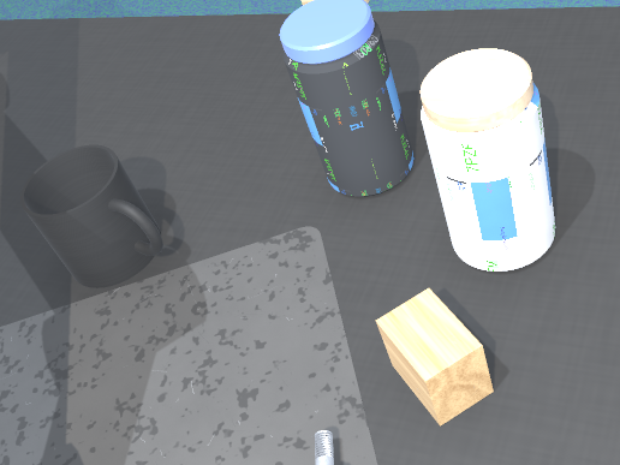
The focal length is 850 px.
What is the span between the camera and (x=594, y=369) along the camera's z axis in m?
0.532

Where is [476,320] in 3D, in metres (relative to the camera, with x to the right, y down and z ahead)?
(0.116, 0.061, 0.586)

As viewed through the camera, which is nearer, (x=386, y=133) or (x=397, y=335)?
(x=397, y=335)

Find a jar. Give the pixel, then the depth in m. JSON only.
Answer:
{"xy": [347, 94], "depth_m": 0.628}

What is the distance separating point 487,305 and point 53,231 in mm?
343

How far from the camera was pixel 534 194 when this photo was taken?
0.560m

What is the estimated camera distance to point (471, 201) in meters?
0.559

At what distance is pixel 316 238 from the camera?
27.10 inches

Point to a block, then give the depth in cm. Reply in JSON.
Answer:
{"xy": [435, 356], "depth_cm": 51.1}

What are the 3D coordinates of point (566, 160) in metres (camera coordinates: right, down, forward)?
(0.204, -0.057, 0.669)

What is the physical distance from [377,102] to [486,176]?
13.6 centimetres

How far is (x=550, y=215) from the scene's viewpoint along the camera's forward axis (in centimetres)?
59.2

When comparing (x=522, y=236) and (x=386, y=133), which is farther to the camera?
(x=386, y=133)

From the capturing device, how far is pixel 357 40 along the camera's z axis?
23.94 inches

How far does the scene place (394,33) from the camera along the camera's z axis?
2.842 ft

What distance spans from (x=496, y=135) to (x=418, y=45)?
345 mm

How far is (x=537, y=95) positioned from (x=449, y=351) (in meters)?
0.171

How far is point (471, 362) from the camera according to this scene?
0.512 metres
